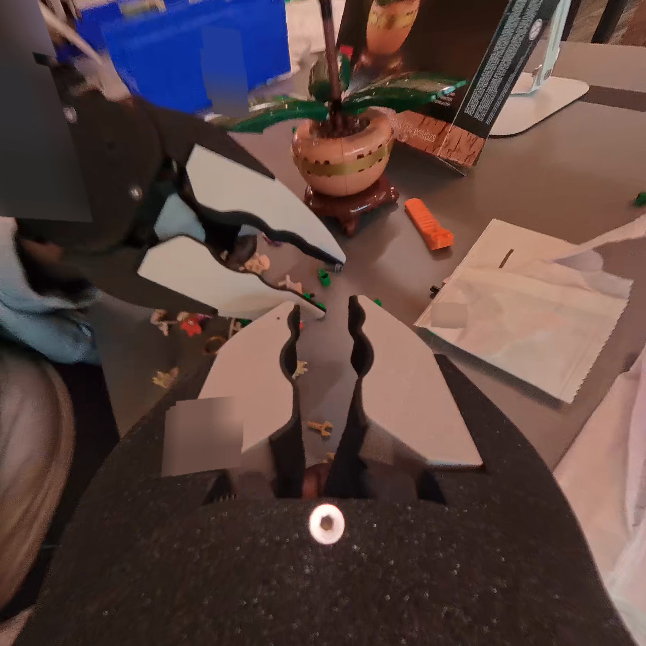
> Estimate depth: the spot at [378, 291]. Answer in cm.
21.6 cm
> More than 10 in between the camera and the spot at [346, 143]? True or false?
false
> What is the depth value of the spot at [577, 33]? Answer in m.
2.317 m
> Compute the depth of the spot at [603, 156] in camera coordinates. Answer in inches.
10.3 in
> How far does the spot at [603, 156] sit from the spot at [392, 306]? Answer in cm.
26.2 cm
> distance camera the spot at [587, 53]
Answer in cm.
40.0 cm
